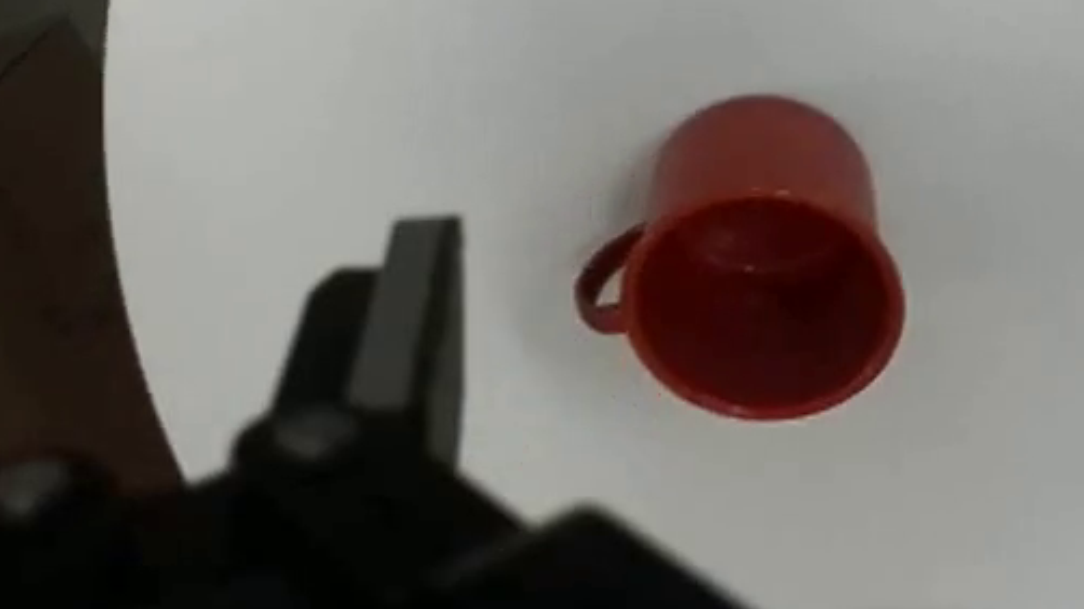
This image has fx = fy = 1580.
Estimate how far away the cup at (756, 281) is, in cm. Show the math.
True span ~ 10.7 cm
Edges: (682, 396), (850, 137)
Span in pixels = sqrt((850 - 682)**2 + (396 - 137)**2) = 309 px
Distance = focal length * true span / span in pixels = 1580 * 10.7 / 309 = 54.7 cm
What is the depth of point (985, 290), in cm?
59.8
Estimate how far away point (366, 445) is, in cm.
11.3
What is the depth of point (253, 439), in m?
0.113
